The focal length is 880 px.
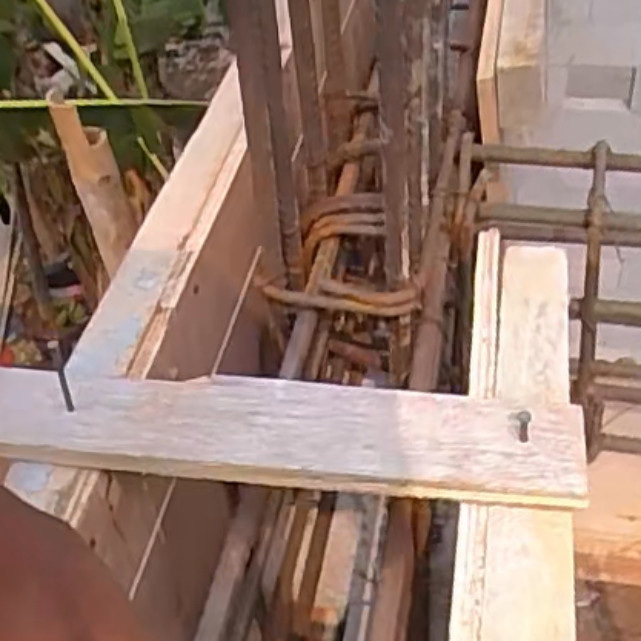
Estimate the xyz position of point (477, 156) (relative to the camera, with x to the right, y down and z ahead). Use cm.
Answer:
(11.6, -12.2, 65.5)

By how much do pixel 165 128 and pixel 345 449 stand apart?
5.012ft

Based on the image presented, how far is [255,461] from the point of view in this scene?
395 millimetres

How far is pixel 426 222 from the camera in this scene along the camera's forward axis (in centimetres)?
57.1

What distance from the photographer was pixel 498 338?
45.0cm

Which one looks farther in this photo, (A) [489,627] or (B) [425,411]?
(B) [425,411]

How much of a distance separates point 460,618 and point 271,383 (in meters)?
0.140

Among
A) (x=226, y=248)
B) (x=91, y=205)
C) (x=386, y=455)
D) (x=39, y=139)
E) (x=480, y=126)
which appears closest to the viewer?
(x=386, y=455)

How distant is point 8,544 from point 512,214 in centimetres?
46.5

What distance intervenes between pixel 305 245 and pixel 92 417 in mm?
239

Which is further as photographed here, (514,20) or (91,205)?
(91,205)

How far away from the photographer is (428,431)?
1.304ft

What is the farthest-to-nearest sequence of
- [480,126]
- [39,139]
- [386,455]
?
[39,139] → [480,126] → [386,455]

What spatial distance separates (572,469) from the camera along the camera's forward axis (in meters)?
0.375

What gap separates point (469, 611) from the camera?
1.142ft

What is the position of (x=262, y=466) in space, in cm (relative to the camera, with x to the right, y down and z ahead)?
(-2.6, 6.5, 39.3)

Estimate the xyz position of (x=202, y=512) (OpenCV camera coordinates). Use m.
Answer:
(-0.068, 0.110, 0.509)

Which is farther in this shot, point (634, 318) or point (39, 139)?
point (39, 139)

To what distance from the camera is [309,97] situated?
0.607 m

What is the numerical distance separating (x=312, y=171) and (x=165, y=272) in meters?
0.183

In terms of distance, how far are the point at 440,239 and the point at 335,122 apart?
0.171 metres

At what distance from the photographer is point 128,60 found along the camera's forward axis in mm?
2667

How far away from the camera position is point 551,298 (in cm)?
46.8
